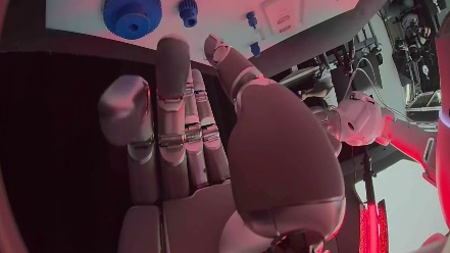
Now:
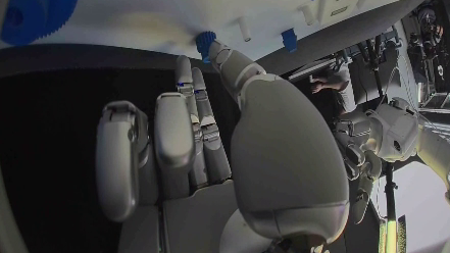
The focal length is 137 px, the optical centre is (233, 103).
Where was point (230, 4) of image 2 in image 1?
[215, 32]
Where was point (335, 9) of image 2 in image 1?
[280, 28]
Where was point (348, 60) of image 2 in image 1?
[330, 67]
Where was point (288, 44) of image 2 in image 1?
[254, 53]
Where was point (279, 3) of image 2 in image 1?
[242, 29]
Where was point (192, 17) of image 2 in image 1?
[196, 39]
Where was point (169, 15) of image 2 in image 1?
[186, 38]
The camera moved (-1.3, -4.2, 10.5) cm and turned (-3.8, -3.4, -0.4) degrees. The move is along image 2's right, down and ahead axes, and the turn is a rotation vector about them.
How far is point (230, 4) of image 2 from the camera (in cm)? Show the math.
Match in image 1: (215, 32)
Lens distortion: too large to triangulate
Depth by eye ~ 9.9 cm
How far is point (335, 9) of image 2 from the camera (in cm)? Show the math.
Match in image 1: (280, 28)
Lens distortion: too large to triangulate
Depth by eye ~ 12.4 cm
